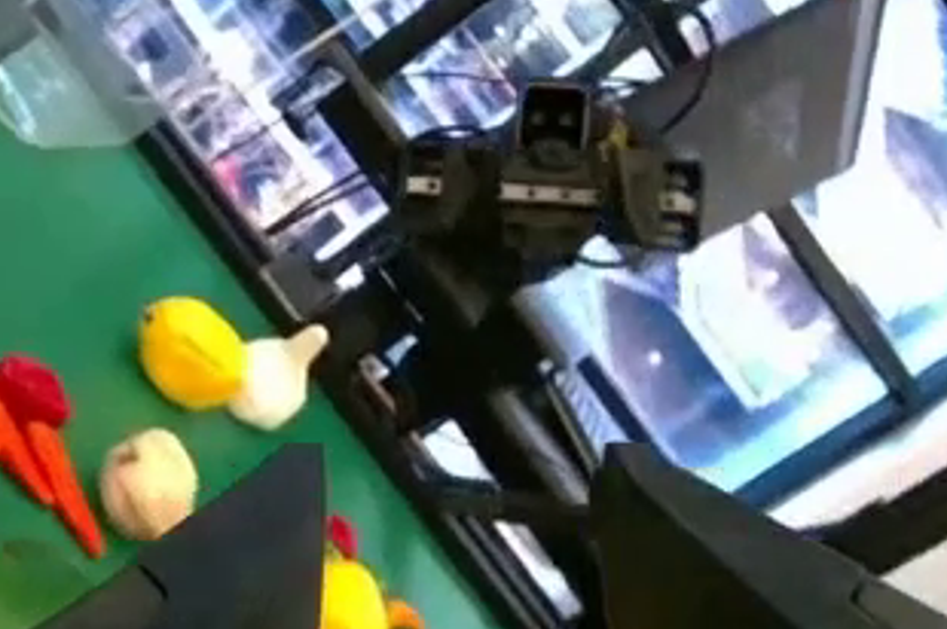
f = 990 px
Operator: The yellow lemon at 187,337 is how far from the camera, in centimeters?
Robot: Roughly 50.6 centimeters
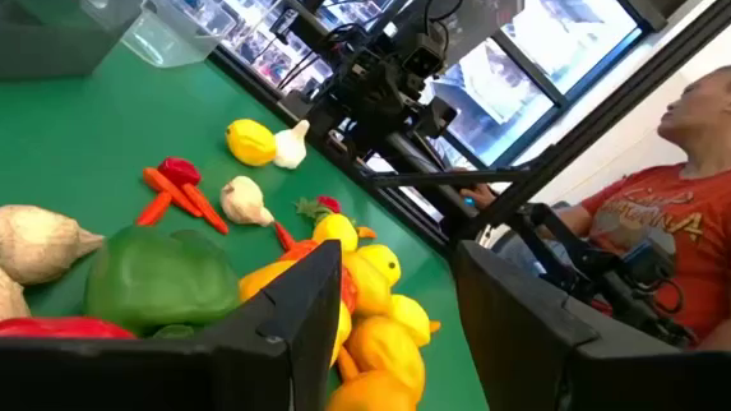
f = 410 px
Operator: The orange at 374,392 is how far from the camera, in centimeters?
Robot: Roughly 30.1 centimeters
